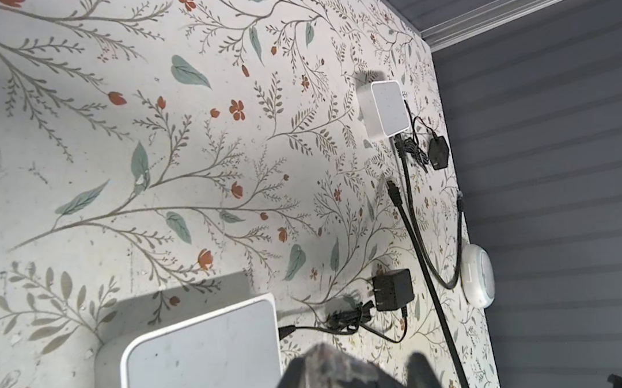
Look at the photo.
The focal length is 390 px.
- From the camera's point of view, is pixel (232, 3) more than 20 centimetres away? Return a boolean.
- true
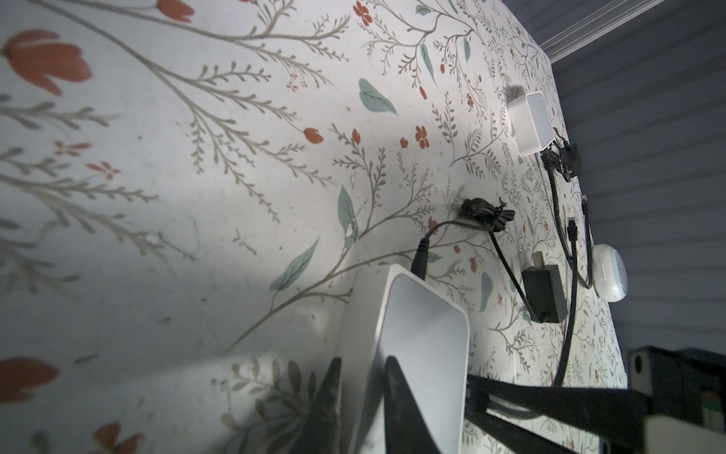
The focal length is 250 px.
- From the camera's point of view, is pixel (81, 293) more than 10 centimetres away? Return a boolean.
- false
